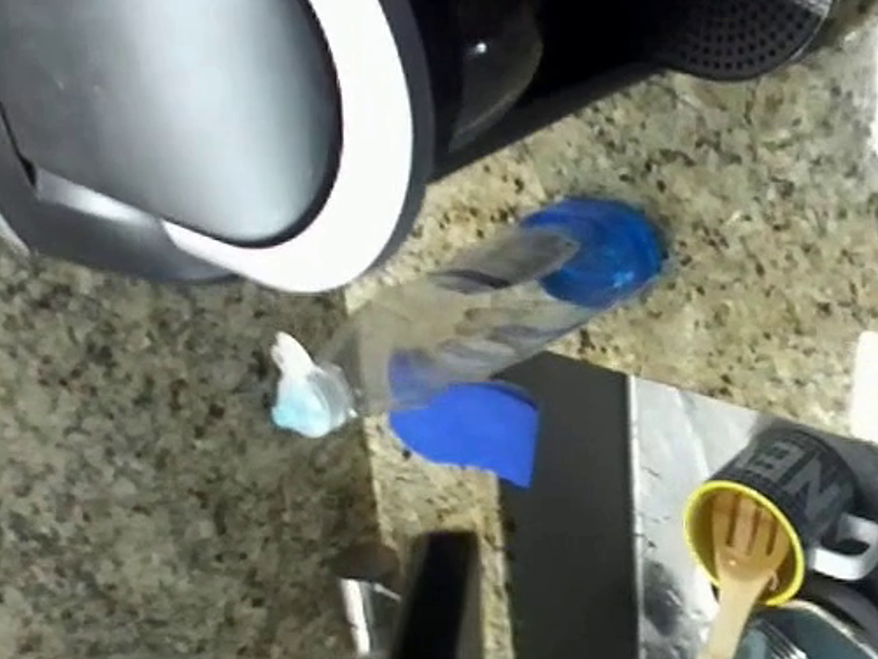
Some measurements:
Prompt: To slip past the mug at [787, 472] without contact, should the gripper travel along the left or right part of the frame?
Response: Left.

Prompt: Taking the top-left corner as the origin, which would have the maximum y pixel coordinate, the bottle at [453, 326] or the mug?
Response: The mug.

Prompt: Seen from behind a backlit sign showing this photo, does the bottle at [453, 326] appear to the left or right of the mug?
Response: Right.

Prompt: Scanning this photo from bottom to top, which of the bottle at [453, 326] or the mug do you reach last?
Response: The bottle.

